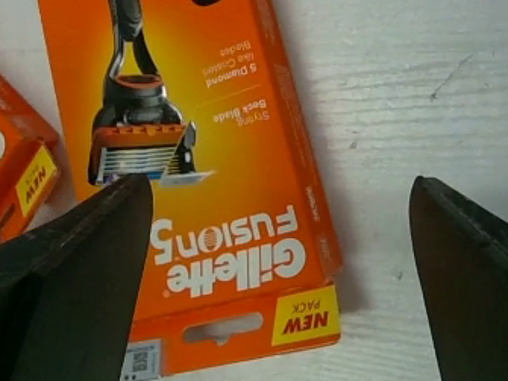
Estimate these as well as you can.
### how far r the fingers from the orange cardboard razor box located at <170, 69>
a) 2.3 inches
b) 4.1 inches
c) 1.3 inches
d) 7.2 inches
b) 4.1 inches

